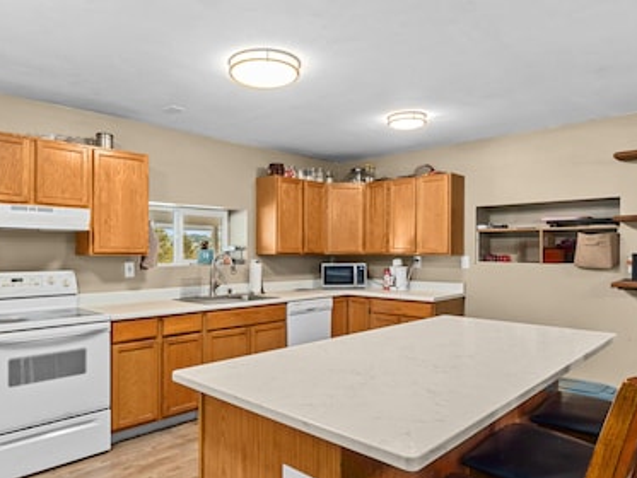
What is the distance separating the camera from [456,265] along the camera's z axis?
5.19 metres

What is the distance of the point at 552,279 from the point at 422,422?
384 cm

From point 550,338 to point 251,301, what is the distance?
2636 mm

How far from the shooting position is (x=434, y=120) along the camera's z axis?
4327 millimetres

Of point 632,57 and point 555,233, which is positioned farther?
point 555,233

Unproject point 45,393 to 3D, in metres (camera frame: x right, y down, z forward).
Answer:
(-1.70, 0.96, 2.87)

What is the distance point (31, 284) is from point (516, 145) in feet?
14.3

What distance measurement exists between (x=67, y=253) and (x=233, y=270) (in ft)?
5.49

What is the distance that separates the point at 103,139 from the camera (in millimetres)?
3667

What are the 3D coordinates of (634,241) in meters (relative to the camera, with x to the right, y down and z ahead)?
(2.54, 0.04, 4.15)

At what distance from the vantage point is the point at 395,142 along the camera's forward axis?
5139mm

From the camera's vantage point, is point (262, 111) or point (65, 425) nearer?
point (65, 425)

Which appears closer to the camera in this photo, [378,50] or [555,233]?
[378,50]

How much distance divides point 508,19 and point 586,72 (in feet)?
3.49

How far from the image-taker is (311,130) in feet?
15.1

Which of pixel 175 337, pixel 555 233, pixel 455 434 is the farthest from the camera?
pixel 555 233

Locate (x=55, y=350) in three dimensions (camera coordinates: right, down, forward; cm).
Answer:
(-166, 71, 294)

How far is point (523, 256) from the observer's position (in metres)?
4.93

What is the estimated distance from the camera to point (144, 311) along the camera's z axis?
350 centimetres

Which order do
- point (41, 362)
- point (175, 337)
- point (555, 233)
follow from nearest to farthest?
point (41, 362) < point (175, 337) < point (555, 233)

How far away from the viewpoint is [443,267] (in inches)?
208

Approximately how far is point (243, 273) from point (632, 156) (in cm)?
354

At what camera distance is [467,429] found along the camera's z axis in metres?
1.16
